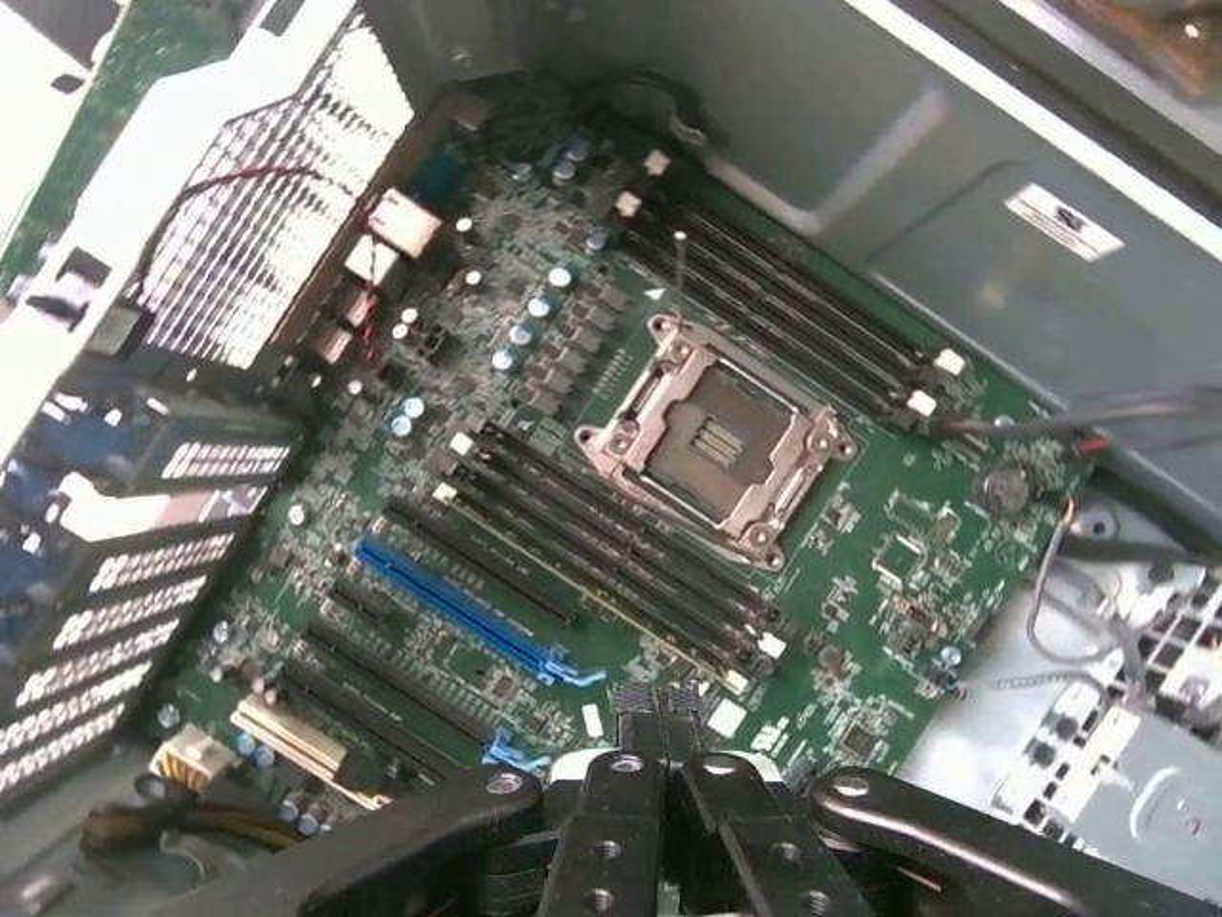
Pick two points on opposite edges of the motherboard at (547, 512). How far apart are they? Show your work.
True size ≈ 29.3 cm
Edges: (325, 393), (927, 717)
Size in the image = sqrt((927 - 325)^2 + (717 - 393)^2) = 684 px
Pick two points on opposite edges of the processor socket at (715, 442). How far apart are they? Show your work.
True size ≈ 8.5 cm
Edges: (632, 388), (802, 498)
Size in the image = sqrt((802 - 632)^2 + (498 - 388)^2) = 202 px
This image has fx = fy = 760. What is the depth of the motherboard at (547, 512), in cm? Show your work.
Depth = focal length * true size / size in the image = 760 * 29.3 / 684 = 32.6 cm
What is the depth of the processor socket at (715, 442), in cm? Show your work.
Depth = focal length * true size / size in the image = 760 * 8.5 / 202 = 32.0 cm
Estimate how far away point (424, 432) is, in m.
0.32
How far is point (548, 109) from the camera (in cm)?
31.6
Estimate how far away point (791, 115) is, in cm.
25.2
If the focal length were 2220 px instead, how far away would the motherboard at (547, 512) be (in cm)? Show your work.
Depth = focal length * true size / size in the image = 2220 * 29.3 / 684 = 95.1 cm
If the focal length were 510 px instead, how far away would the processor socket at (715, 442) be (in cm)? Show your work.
Depth = focal length * true size / size in the image = 510 * 8.5 / 202 = 21.5 cm
